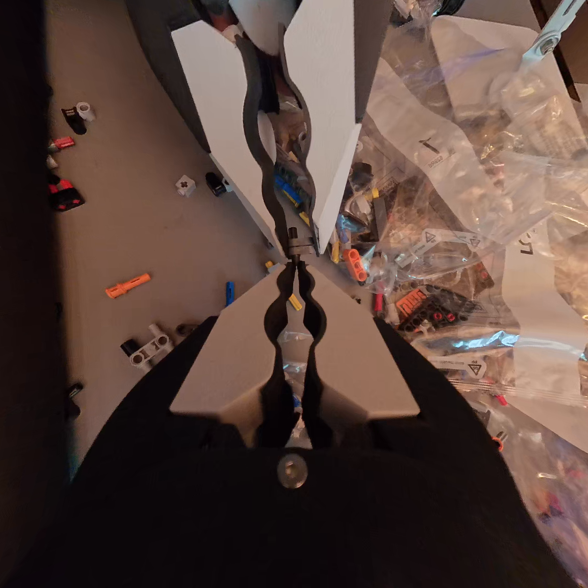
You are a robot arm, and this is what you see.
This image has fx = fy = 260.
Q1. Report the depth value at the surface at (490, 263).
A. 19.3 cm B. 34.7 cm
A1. A

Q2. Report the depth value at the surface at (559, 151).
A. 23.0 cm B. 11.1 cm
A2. A

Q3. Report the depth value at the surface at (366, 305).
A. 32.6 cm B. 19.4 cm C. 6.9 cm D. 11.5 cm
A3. B

